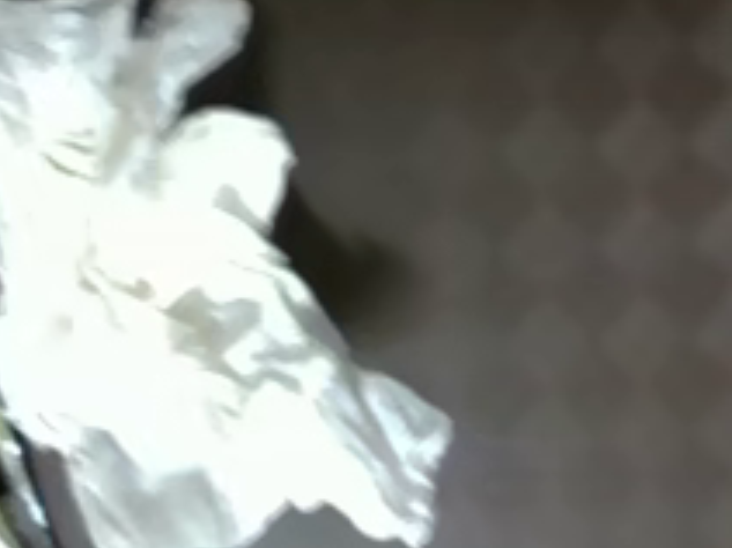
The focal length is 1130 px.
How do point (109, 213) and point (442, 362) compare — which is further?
point (442, 362)

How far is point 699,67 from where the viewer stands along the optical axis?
0.208 meters

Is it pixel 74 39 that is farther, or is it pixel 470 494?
pixel 470 494

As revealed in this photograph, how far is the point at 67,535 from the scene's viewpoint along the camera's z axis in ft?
0.662

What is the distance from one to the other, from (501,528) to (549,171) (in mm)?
67

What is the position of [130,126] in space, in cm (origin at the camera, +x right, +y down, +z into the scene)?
(-3.6, -2.2, 16.8)

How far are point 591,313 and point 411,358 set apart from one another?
0.034 metres

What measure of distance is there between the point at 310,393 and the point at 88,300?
0.123 feet

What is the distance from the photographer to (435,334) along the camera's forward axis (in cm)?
20.8

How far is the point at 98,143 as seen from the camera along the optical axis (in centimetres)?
16.8

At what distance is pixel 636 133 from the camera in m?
0.208

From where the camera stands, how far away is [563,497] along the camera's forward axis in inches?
8.52

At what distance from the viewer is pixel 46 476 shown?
197mm

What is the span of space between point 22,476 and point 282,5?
9.3 cm

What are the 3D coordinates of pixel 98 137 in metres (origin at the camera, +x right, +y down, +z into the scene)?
(-0.041, -0.021, 0.167)

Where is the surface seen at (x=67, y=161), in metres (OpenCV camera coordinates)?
(-0.045, -0.017, 0.167)

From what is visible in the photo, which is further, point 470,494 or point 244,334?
point 470,494

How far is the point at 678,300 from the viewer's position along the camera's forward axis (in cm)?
21.4

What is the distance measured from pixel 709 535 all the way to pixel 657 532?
10mm

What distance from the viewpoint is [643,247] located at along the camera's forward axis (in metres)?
0.212
